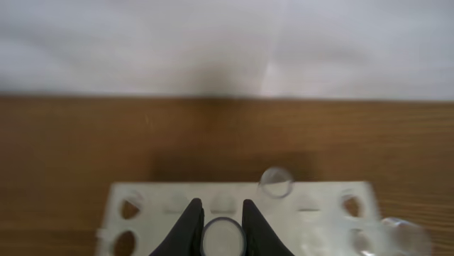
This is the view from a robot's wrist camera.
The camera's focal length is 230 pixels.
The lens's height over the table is 9.8 inches.
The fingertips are 5.8 inches off the table.
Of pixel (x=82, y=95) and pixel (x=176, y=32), pixel (x=176, y=32) is higher.
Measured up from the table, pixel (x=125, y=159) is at 0.0 inches.
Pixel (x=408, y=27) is 4.4 inches above the table.
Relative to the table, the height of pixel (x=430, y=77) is 1.8 inches.
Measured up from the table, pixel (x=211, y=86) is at 0.8 inches.
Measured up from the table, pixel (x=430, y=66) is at 2.4 inches.
